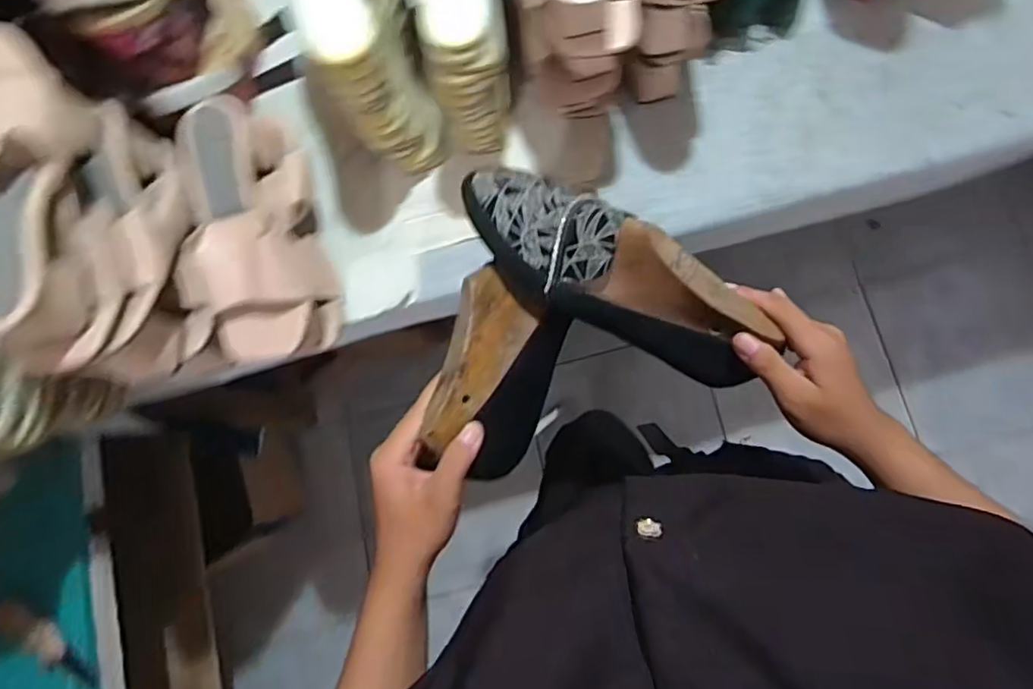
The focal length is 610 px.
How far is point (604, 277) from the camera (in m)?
0.38
